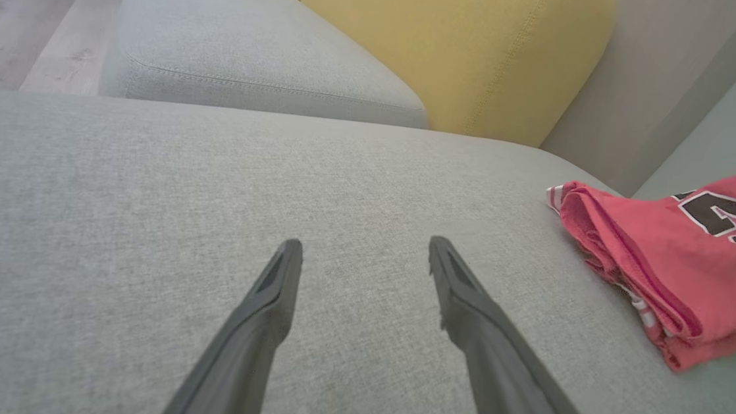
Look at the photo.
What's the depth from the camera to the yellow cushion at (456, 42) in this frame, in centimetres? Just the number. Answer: 68.3
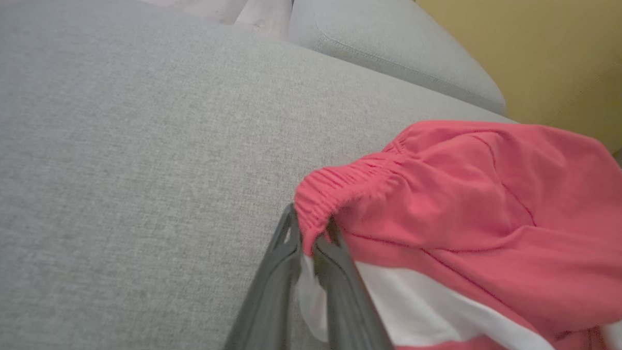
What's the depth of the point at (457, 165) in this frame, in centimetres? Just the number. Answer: 13.1
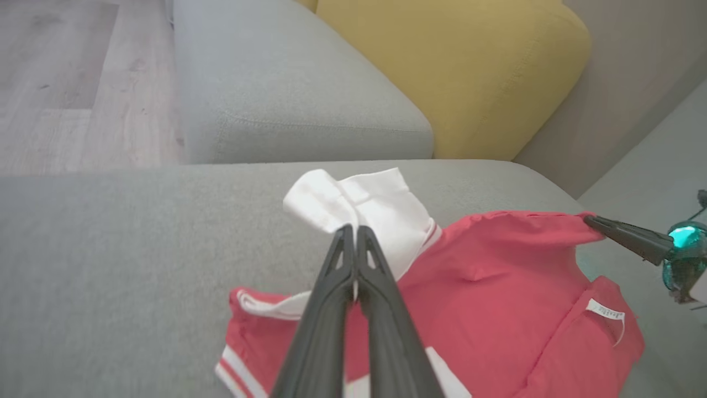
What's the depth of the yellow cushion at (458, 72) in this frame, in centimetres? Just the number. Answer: 69.3
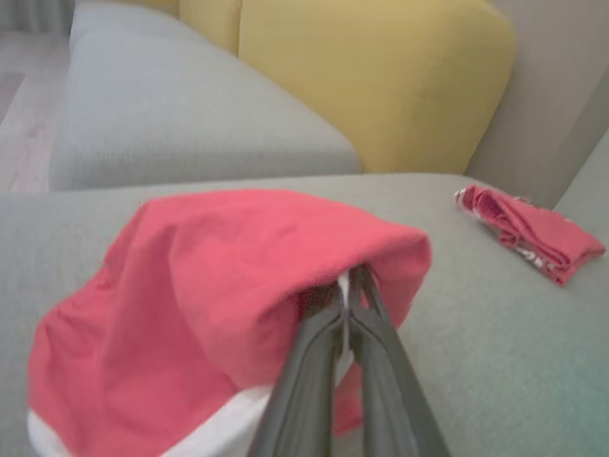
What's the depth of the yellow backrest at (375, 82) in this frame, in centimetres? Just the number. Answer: 70.8
